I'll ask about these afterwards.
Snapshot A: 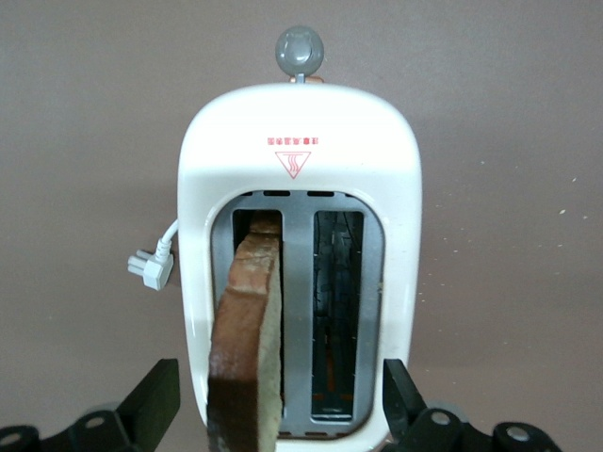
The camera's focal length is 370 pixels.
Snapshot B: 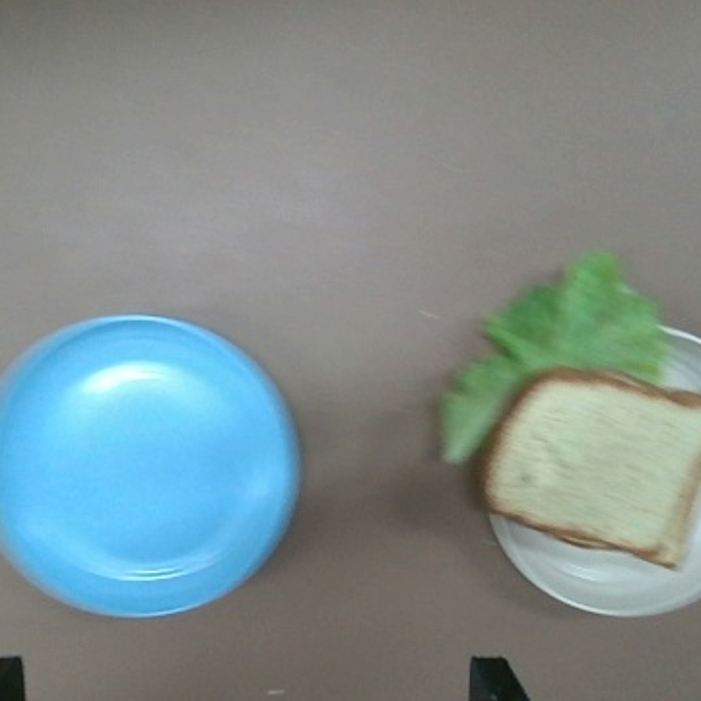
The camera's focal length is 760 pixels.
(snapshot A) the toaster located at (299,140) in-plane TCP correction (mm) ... right 8, up 103
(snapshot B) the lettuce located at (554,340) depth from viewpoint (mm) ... 486
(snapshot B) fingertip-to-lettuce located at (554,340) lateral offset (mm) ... right 176
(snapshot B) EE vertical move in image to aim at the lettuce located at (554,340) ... up
